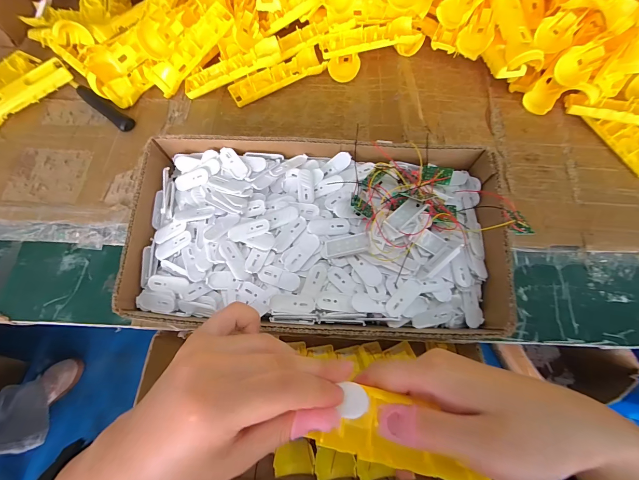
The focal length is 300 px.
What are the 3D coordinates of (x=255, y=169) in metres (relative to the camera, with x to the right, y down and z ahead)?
(-0.079, -0.088, 0.370)

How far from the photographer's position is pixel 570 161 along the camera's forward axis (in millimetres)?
445

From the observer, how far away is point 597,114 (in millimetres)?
427

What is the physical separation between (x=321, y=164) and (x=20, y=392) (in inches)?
48.53

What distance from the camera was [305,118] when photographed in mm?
463

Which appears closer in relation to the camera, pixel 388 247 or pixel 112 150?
pixel 388 247

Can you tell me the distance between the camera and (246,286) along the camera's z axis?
12.78 inches

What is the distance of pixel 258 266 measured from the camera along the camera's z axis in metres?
0.326

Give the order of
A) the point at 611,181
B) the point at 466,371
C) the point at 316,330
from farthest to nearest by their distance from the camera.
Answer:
the point at 611,181
the point at 316,330
the point at 466,371

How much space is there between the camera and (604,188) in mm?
430

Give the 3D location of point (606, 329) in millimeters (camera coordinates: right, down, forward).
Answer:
(362, 112, 372)

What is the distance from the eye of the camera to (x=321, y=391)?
157 millimetres

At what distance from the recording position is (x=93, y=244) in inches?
16.07

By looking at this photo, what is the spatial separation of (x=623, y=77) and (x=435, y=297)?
437 millimetres

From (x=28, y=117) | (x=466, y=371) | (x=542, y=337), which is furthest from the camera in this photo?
(x=28, y=117)

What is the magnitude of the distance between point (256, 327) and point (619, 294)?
1.544 ft

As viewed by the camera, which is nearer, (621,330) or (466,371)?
(466,371)

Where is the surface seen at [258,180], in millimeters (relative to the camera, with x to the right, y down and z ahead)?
(-76, -74, 365)

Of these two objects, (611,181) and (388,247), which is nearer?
(388,247)

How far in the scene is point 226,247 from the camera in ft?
1.082

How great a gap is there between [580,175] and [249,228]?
18.98 inches

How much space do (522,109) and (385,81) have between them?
226 millimetres

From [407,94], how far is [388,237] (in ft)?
0.940
